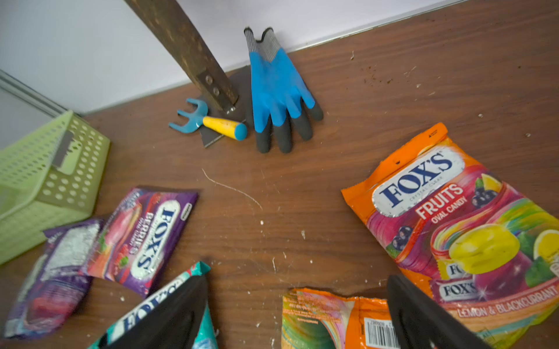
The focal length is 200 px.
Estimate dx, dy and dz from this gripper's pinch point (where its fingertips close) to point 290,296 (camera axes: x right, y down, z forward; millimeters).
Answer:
(2, 66, 107)

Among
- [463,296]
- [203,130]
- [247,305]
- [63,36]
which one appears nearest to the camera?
[463,296]

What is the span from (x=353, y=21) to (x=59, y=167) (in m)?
0.601

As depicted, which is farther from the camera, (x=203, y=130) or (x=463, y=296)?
(x=203, y=130)

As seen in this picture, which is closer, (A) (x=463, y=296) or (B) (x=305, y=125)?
(A) (x=463, y=296)

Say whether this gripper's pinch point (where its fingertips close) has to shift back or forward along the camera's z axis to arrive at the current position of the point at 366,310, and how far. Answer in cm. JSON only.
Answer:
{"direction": "forward", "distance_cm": 8.0}

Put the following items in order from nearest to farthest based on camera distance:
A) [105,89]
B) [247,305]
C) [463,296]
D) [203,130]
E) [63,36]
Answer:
[463,296] < [247,305] < [203,130] < [63,36] < [105,89]

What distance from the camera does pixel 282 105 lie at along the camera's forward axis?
1.027 feet

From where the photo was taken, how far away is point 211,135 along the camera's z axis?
0.359 meters

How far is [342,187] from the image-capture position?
24.8 cm

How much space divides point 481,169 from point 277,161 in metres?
0.231

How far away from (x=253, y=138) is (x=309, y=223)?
6.60 inches

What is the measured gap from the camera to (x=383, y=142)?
25.7cm

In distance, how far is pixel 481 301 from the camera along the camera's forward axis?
0.151 metres

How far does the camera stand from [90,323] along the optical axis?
270 millimetres

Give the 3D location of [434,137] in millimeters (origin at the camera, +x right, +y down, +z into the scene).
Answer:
(165, -40, 222)

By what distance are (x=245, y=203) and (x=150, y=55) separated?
16.41 inches

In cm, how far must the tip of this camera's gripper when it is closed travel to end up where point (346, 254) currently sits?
13.7

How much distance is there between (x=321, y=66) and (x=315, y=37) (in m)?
0.086

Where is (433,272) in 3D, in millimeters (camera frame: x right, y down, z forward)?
(125, 78, 169)

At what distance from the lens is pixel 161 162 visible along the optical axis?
0.377 m

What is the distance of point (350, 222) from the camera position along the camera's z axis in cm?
22.7

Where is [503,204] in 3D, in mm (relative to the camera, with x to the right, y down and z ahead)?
(192, 23, 174)

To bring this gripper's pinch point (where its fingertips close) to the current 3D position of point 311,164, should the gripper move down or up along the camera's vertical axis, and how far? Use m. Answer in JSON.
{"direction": "up", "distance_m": 0.066}

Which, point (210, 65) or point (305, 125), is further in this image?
point (210, 65)

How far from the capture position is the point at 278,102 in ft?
1.033

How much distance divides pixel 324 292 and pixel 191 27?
1.193ft
